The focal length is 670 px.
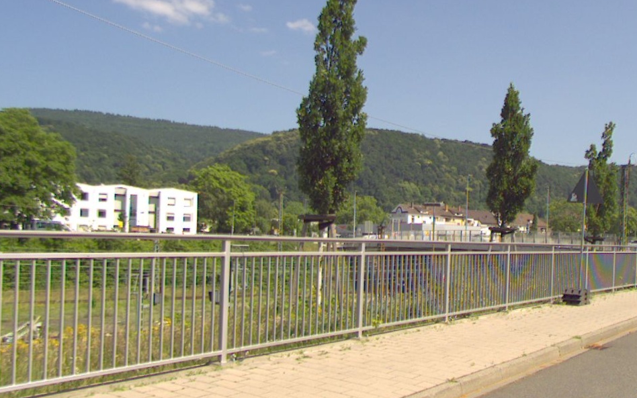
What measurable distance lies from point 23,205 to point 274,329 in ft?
262

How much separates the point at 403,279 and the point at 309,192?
2.20 m

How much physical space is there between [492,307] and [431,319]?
2110 millimetres

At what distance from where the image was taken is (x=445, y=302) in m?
10.8

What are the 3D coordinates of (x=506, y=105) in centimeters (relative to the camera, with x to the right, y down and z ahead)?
(479, -228, 1679)

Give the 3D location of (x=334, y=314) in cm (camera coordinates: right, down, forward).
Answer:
(27, 172, 1021)

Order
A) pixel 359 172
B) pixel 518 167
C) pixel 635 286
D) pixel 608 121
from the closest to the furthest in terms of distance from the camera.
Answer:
pixel 359 172
pixel 518 167
pixel 635 286
pixel 608 121

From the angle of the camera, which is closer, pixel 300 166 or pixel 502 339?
pixel 502 339

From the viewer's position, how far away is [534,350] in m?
8.44

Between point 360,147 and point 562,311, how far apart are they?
510 centimetres

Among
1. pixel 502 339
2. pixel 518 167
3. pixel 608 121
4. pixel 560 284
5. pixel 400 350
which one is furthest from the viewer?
pixel 608 121

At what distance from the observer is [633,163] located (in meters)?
53.6

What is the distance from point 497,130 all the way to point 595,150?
7.25m

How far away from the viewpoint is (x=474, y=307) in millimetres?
13560

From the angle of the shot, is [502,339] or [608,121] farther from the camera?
[608,121]

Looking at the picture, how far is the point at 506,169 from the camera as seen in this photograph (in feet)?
54.1

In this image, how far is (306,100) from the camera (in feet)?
36.5

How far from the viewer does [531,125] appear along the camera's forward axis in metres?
16.6

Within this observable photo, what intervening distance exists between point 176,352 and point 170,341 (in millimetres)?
499

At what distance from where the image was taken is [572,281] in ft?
50.9

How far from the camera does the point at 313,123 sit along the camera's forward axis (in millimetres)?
11158

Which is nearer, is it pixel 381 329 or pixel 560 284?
pixel 381 329

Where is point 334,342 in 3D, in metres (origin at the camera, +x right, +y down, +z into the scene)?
(0.22, 1.77, 8.43)
